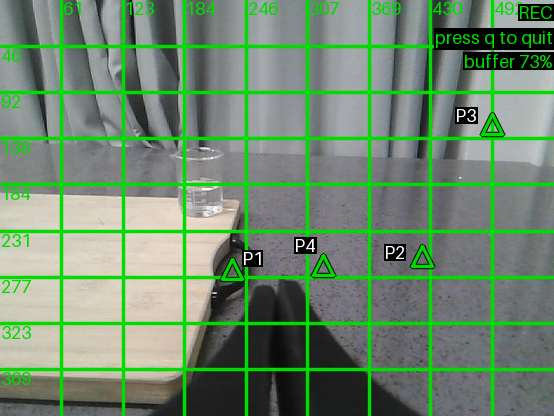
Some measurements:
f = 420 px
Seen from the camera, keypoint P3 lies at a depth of 28.4 inches.
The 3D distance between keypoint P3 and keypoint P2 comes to 17.4 inches.
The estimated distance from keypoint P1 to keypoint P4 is 3.1 inches.
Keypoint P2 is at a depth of 15.1 inches.
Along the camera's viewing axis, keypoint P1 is 14.0 inches out.
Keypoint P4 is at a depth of 14.4 inches.
